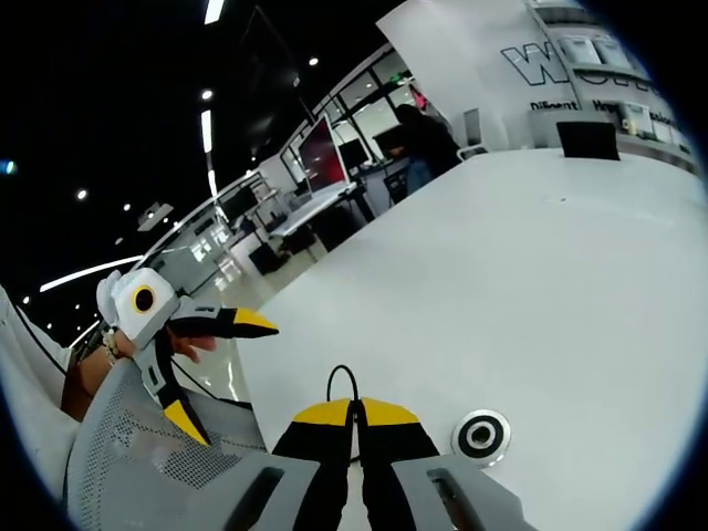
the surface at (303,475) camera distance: 0.045 meters.
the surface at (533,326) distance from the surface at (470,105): 2.413 meters.
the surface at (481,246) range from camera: 0.312 meters.
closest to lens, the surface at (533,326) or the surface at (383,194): The surface at (533,326).
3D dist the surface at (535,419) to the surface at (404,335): 0.165 meters.
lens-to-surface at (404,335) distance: 0.249 meters.
